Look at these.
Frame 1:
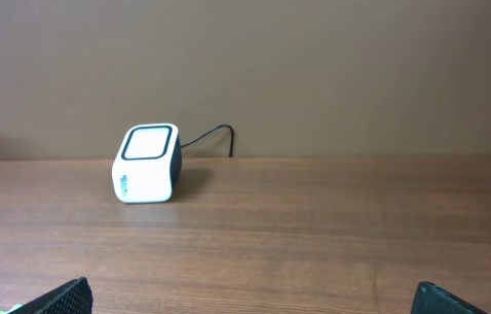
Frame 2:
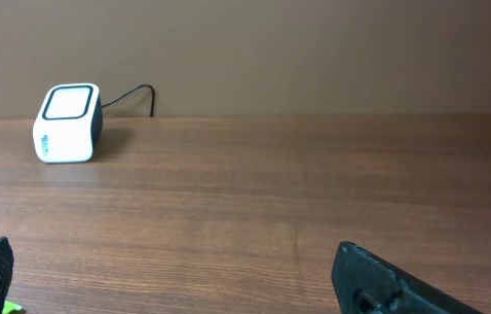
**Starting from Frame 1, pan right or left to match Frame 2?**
Right.

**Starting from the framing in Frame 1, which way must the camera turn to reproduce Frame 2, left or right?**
Right.

